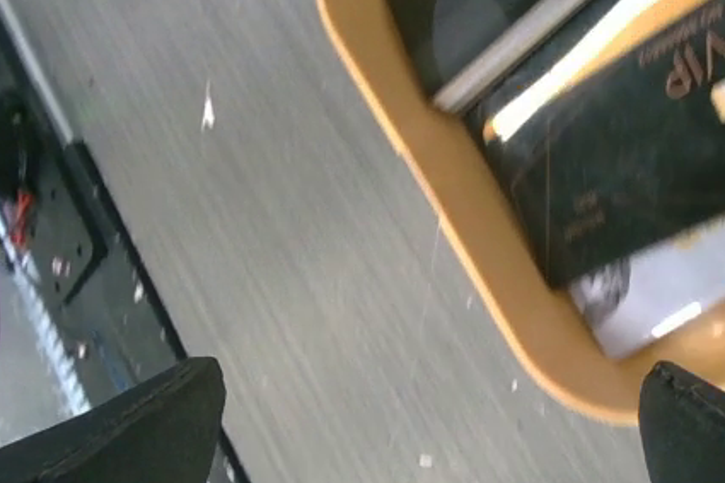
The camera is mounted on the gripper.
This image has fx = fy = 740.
1. Compared with the spot now at the image centre, does the black card at (x=667, y=140) slip out of the picture later or earlier when the camera turns left?
[a] earlier [b] later
a
2. Moving the black card at (x=667, y=140) the greatest distance sideways to touch a side border, which border, right or left, would it touch?
[a] left [b] right
a
